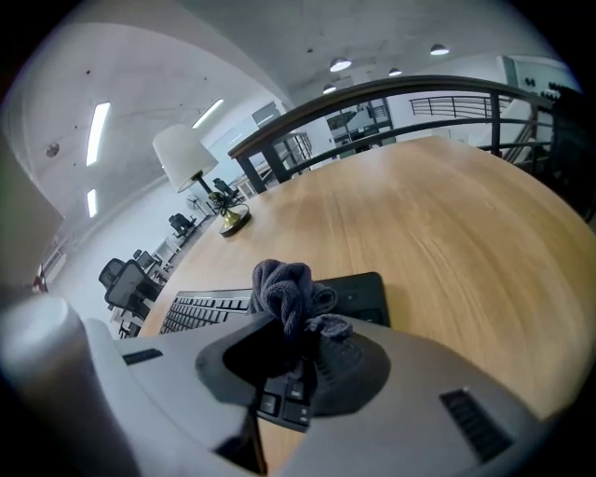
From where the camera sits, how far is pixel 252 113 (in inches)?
134.99

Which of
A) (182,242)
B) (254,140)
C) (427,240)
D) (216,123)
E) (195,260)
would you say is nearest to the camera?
(427,240)

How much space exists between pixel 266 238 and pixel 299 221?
82mm

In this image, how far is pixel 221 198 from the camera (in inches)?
16.31

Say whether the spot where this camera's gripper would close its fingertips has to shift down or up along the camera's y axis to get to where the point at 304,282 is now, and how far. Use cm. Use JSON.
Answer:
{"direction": "up", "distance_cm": 2.7}

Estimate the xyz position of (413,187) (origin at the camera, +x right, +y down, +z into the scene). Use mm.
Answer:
(215, -101, 210)

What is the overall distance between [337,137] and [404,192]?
809.4cm

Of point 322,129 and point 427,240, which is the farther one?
point 322,129

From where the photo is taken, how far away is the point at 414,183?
21.7 centimetres

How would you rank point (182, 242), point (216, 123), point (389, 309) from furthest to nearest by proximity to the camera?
1. point (182, 242)
2. point (216, 123)
3. point (389, 309)

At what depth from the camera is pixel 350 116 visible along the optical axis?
207.69 inches

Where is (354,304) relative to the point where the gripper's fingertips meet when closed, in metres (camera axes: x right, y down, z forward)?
(0.056, 0.001, 0.005)

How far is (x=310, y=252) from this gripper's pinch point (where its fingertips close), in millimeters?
117

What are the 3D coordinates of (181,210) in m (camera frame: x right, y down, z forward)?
(-4.727, -1.274, 4.671)

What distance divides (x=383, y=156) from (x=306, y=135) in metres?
7.39

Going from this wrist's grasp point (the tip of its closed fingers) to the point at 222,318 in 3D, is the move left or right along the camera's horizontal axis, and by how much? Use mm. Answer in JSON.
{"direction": "left", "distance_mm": 100}

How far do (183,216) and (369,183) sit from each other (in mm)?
6431

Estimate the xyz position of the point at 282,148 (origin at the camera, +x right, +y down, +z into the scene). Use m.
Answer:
(-0.508, -3.104, 4.184)

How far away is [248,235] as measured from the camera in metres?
0.37

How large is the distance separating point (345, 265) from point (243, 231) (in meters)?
0.33

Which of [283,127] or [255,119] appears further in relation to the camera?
[255,119]

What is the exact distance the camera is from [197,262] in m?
0.42

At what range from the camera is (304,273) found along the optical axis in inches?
3.36

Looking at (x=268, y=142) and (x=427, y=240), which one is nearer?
(x=427, y=240)

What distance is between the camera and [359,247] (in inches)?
7.00

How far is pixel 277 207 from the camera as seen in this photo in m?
0.42

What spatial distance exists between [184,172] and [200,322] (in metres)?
0.35
